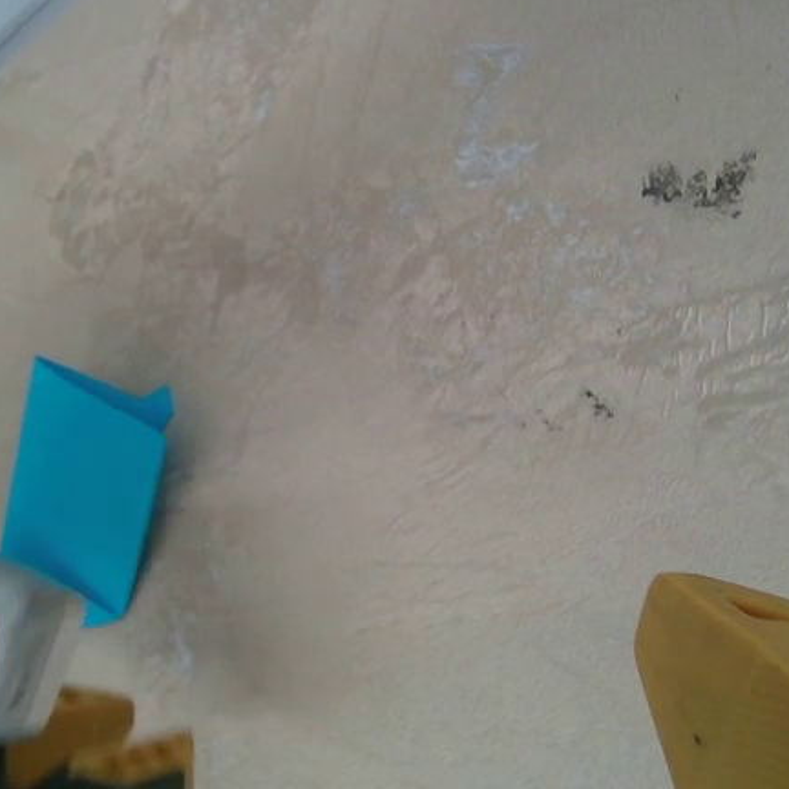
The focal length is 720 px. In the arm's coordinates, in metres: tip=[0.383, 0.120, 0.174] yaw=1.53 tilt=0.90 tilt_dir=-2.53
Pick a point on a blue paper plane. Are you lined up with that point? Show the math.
Blue paper plane: at (84, 488)
Going straight down, the gripper lands at: (637, 545)
Error right in the image ≈ -0.243 m
Error up in the image ≈ 0.019 m
Image right, in the arm's axes = (cos(yaw), sin(yaw)) = (cos(1.53), sin(1.53)) = (0.041, 0.999)
Image up, in the arm's axes = (-sin(yaw), cos(yaw)) = (-0.999, 0.041)
Move = error right * image right + error up * image up = -0.243 * (0.041, 0.999) + 0.019 * (-0.999, 0.041) = (-0.029, -0.242) m
New position = tip + move = (0.383, 0.120) + (-0.029, -0.242) = (0.354, -0.122) m
Length of the move = sqrt((-0.029)^2 + (-0.242)^2) = 0.244 m
Lined up (within 0.02 m)? 0.244 >= 0.02, so no
